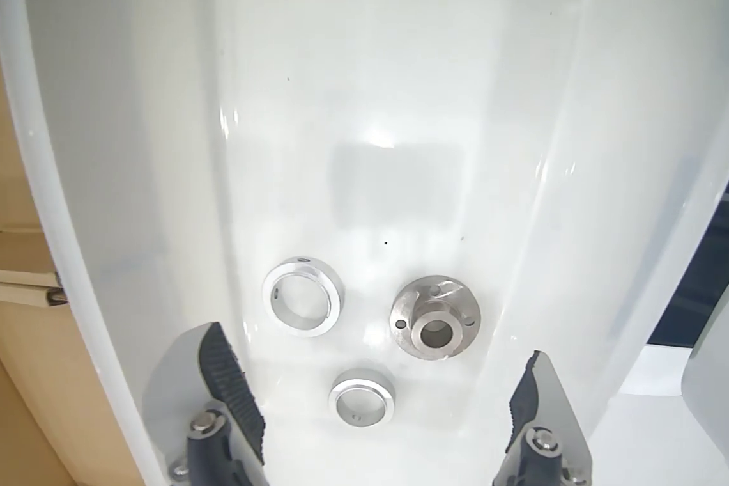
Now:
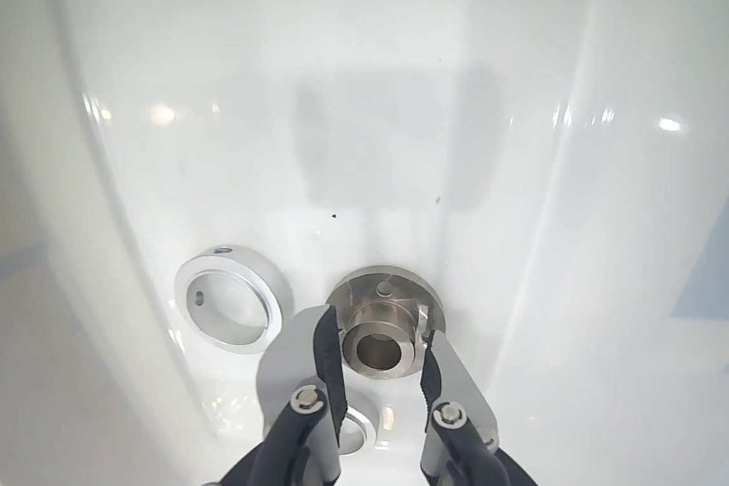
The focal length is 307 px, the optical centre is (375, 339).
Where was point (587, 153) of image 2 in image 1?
[551, 211]
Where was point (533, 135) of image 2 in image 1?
[518, 199]
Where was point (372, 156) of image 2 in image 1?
[416, 205]
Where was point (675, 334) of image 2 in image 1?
[615, 333]
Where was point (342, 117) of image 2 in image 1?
[400, 180]
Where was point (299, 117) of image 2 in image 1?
[372, 177]
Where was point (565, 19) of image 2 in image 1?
[540, 132]
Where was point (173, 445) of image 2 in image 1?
hidden
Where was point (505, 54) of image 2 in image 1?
[503, 151]
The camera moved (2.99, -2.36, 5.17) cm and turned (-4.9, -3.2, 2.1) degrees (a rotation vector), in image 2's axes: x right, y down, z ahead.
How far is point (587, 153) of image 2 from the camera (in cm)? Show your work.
Same point in image 1: (551, 211)
Lens distortion: too large to triangulate
Estimated depth ≈ 9.9 cm
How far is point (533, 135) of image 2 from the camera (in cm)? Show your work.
Same point in image 1: (518, 199)
Lens distortion: too large to triangulate
Estimated depth ≈ 9.9 cm
